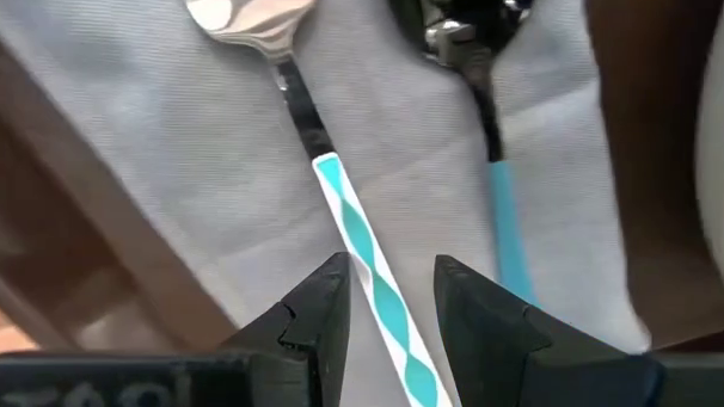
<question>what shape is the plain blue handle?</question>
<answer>long and narrow</answer>
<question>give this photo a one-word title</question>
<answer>cutlery</answer>
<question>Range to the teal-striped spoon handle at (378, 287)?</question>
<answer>Approximately 118 mm</answer>
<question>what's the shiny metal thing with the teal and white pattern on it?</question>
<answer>it's a piece of cutlery with a patterned handle.</answer>
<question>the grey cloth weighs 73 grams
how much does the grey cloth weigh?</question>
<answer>73 grams</answer>
